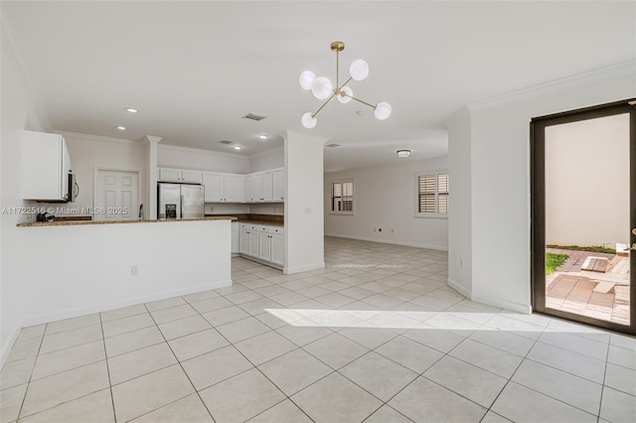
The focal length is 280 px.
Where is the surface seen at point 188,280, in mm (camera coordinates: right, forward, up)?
(-1843, 4020, -981)

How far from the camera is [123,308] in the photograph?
3.42 m

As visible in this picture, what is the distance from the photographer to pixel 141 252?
365cm

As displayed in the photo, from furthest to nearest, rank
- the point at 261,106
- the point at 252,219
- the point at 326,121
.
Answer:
1. the point at 252,219
2. the point at 326,121
3. the point at 261,106

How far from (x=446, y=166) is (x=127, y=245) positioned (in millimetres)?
7218

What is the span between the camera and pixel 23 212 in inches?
117

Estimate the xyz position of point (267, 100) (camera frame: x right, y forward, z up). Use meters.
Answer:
(-0.64, 3.61, 1.41)

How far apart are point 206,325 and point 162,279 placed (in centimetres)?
131

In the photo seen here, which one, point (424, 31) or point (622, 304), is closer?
point (424, 31)

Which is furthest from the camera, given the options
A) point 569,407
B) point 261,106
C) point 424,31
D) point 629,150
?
point 261,106

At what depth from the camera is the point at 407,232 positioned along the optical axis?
27.7 ft

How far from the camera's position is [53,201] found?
336cm

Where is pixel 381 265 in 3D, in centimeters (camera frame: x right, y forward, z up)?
(130, 582, -111)

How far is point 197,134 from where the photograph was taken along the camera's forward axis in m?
5.27

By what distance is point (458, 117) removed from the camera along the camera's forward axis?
403cm

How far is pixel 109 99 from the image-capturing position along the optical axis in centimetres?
357

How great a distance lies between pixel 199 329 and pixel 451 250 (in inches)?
144

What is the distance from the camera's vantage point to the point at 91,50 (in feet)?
8.02

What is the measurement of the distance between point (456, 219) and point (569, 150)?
1.50m

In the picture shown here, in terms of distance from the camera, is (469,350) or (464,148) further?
(464,148)

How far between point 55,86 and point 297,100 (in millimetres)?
2731

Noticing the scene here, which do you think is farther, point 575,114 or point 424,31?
point 575,114

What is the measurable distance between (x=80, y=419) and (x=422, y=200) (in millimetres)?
7981
